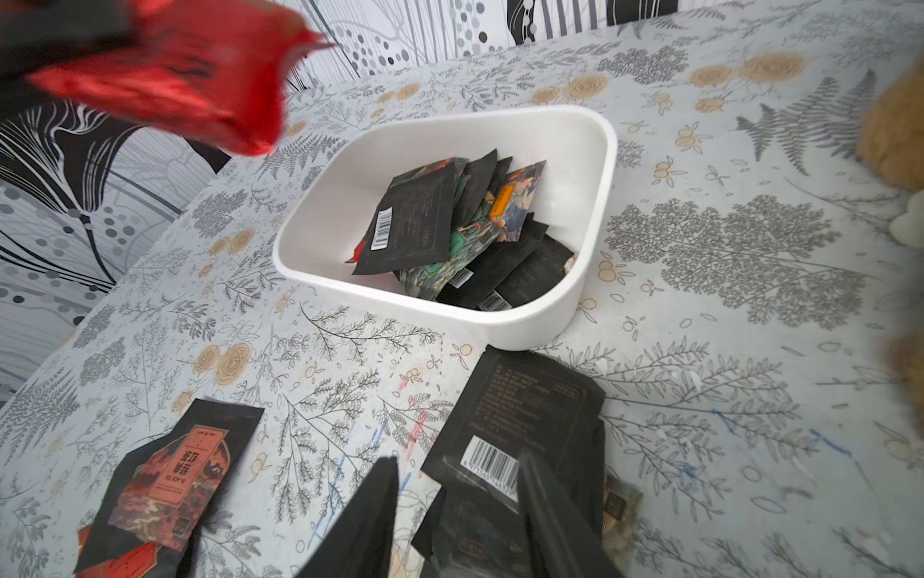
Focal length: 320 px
Would carrying the red-labelled bag at (197,79) to the black barcode packet at (405,237) move it farther from the camera or closer to the camera?
Farther.
If the red-labelled bag at (197,79) stays put, which way does the black barcode packet at (405,237) go to reach it, right or left?
Left.
